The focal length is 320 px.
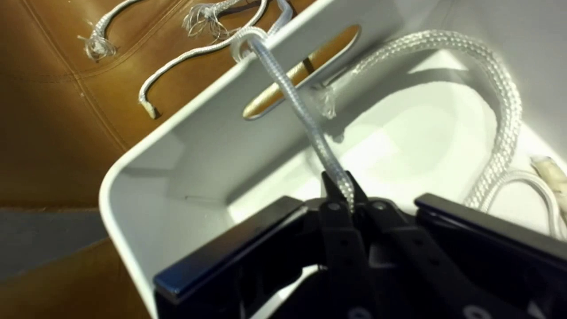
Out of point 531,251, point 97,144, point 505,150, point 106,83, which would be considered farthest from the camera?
point 106,83

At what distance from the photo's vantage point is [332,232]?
0.343ft

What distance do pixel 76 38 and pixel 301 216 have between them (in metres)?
0.456

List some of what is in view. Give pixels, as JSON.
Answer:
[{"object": "thin white rope", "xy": [300, 108]}]

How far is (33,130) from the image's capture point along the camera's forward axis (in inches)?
11.50

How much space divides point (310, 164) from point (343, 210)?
0.686 ft

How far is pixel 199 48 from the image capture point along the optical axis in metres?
0.395

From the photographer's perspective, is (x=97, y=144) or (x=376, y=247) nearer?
(x=376, y=247)

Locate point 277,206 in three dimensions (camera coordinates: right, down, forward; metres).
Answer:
(-0.002, 0.018, 0.125)

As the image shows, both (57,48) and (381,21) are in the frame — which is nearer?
(381,21)

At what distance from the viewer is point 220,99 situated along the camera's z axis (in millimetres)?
195

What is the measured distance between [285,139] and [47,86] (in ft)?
0.908

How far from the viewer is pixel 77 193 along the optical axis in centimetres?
27.0

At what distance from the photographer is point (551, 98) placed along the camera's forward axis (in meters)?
0.253

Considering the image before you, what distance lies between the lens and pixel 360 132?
324 millimetres

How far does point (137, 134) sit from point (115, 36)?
0.152 m

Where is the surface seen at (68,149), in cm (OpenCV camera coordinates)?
(-20.0, -0.9, 30.4)

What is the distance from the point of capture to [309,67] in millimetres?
231
